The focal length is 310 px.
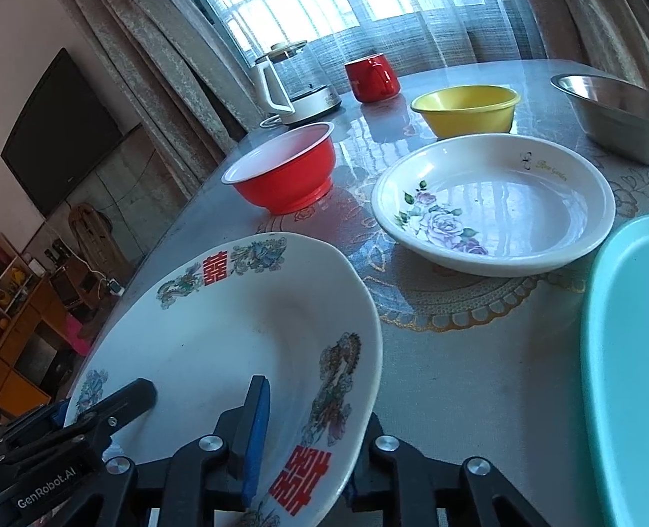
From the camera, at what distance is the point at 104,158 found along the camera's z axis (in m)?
1.192

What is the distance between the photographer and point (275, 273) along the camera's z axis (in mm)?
160

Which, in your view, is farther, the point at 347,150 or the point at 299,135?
the point at 347,150

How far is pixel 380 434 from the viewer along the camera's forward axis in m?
0.077

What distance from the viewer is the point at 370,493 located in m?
0.058

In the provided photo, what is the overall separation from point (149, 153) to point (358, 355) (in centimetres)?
146.4

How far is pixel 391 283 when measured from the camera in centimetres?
16.5

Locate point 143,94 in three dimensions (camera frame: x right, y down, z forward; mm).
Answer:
(-648, -665, 877)

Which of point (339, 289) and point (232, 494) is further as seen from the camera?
point (339, 289)

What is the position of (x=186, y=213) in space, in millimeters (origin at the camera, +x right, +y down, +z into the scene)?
(-209, -81, 435)

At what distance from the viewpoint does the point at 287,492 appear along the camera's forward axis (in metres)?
0.069

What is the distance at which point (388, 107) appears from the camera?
1.474 ft

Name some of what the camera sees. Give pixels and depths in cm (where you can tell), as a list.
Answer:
- lace-patterned mat (449, 303)
- flat-screen television (64, 128): 101.6 cm

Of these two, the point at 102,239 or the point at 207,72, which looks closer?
the point at 207,72

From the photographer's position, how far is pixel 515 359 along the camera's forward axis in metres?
0.105

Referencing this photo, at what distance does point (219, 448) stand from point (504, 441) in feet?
0.316

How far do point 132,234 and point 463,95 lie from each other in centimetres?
169.7
